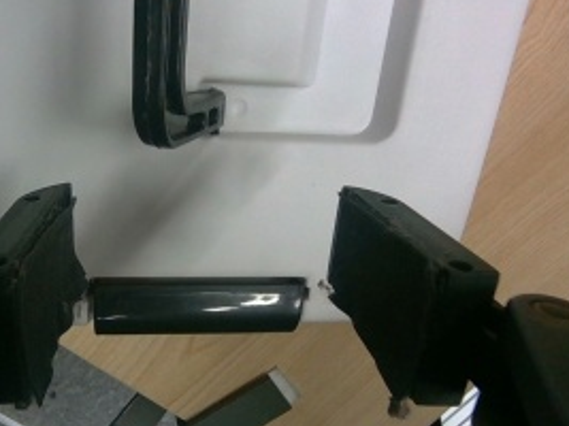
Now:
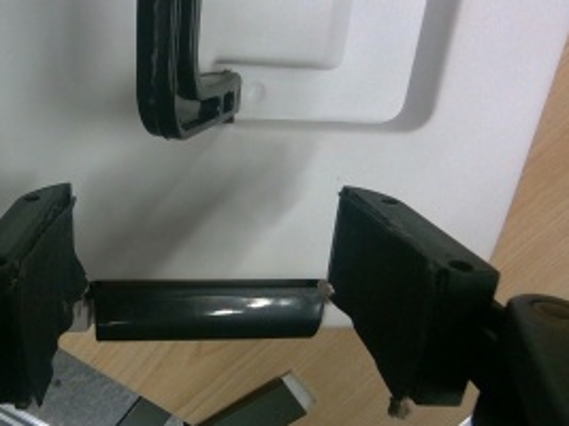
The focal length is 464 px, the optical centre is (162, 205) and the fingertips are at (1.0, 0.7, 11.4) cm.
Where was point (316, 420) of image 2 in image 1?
[301, 414]
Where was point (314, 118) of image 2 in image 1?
[291, 131]
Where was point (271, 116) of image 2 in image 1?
[253, 128]
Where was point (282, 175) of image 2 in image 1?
[264, 181]
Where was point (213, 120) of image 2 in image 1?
[198, 132]
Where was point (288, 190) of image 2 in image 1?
[270, 195]
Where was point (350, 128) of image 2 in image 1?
[324, 140]
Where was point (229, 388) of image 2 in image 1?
[219, 383]
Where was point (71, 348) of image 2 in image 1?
[71, 344]
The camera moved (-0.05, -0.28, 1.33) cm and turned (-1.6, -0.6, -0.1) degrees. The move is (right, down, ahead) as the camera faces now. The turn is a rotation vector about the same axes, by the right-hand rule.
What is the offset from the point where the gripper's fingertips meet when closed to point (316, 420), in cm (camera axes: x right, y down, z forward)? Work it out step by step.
Match in image 1: (301, 414)
Lens distortion: small
Corrected for the turn = (301, 414) rotated by (1.6, 0.6, 0.1) degrees = (304, 399)
Disparity in y = 399 − 420 = -21 px
Pixels from centre = 399 − 205 = 194 px
Depth = (focal length × move down − pixels from centre × move ahead) / disparity = (464 × (-0.28) − 194 × 1.33) / (-21) = (-129.92 − 258.02) / (-21) = -387.94 / (-21) = 18.5 cm
Right of the camera = (x − centre x) × depth / focal length = (316 − 162) × 18.5 / 464 = 6.1 cm
Down from the camera = (y − centre y) × depth / focal length = (420 − 205) × 18.5 / 464 = 8.6 cm
Offset = (right, down, depth) − fingertips = (6.1, 8.6, 18.5) − (1.0, 0.7, 11.4) = (5.1, 7.9, 7.1) cm
Between the fingers? no
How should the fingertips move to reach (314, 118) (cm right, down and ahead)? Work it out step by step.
Match in image 1: (291, 131)
Lens distortion: small
Corrected for the turn = (291, 131) rotated by (1.6, 0.6, 0.1) degrees = (297, 118)
Disparity in x = 297 − 314 = -17 px
Pixels from centre = 297 − 162 = 135 px
Depth = (focal length × move right − pixels from centre × move ahead) / disparity = (464 × (-0.05) − 135 × 1.33) / (-17) = (-23.2 − 179.55) / (-17) = -202.75 / (-17) = 11.9 cm
Right of the camera = (x − centre x) × depth / focal length = (314 − 162) × 11.9 / 464 = 3.9 cm
Down from the camera = (y − centre y) × depth / focal length = (118 − 205) × 11.9 / 464 = -2.2 cm
Offset = (right, down, depth) − fingertips = (3.9, -2.2, 11.9) − (1.0, 0.7, 11.4) = (2.9, -2.9, 0.5) cm
Between the fingers? no
